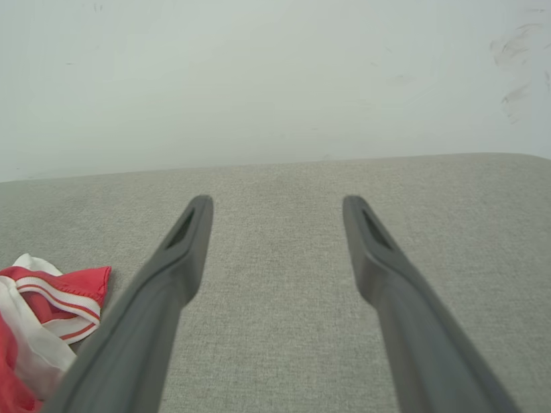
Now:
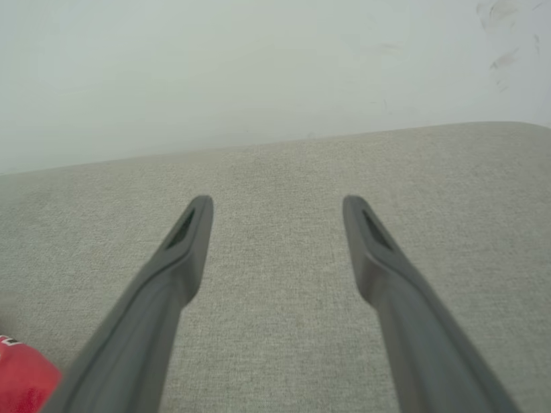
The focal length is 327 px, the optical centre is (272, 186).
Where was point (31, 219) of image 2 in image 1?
[70, 222]
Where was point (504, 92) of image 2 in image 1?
[515, 124]
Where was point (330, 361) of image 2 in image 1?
[348, 363]
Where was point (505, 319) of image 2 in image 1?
[506, 335]
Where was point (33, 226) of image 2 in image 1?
[72, 229]
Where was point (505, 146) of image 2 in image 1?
[513, 177]
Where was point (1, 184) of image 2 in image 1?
[38, 187]
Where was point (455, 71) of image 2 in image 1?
[468, 103]
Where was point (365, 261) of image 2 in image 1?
on the gripper
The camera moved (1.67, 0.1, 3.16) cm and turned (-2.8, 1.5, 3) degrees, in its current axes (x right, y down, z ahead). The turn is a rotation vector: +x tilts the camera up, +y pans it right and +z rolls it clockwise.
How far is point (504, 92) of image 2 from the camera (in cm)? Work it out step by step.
Match in image 1: (515, 124)
Lens distortion: small
Corrected for the turn = (515, 124) rotated by (2.8, -1.5, -3) degrees = (501, 96)
Shift in y = 96 - 92 = 4 px, too small to triangulate
Depth by eye ≈ 59.0 cm
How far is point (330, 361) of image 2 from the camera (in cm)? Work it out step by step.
Match in image 1: (348, 363)
Lens distortion: small
Corrected for the turn = (348, 363) rotated by (2.8, -1.5, -3) degrees = (346, 338)
Shift in y = 338 - 361 = -23 px
Pixels from centre = 338 - 186 = 152 px
Depth = (focal length · move down - pixels from centre · move ahead) / shift = (327 · 0.1 - 152 · 3.16) / (-23) = (32.7 - 480.32) / (-23) = -447.62 / (-23) = 19.5 cm
